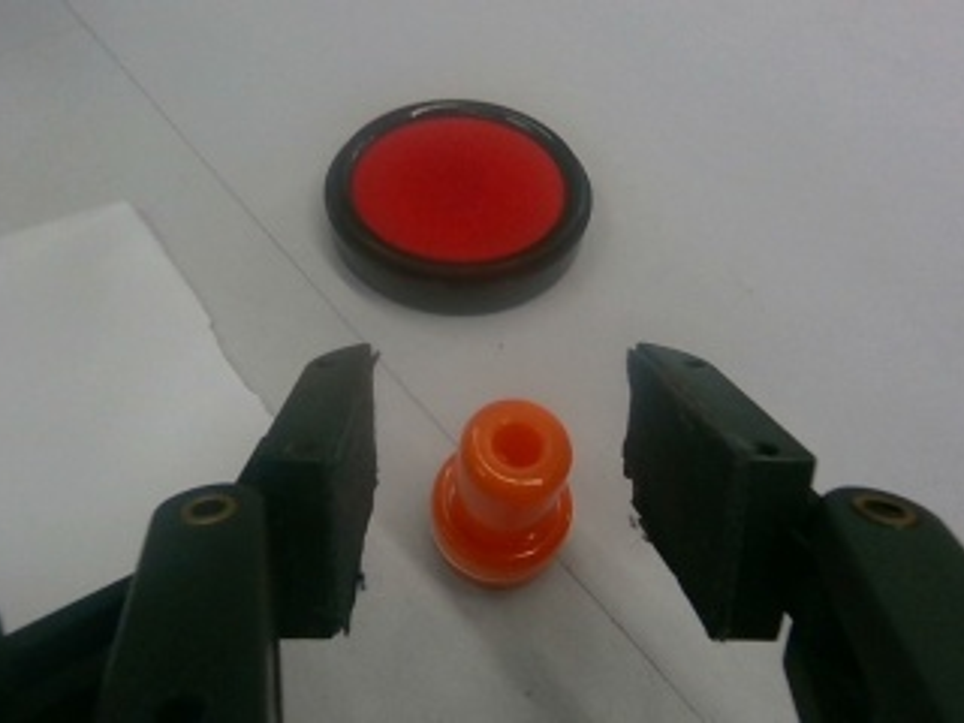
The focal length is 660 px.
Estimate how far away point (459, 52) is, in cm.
22.4
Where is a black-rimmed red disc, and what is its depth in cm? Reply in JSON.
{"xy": [456, 182], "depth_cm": 17.0}
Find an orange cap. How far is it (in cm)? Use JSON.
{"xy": [501, 492], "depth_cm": 8.9}
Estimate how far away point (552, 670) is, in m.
0.119
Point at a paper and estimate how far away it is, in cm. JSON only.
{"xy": [31, 399], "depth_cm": 14.6}
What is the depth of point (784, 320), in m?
0.163
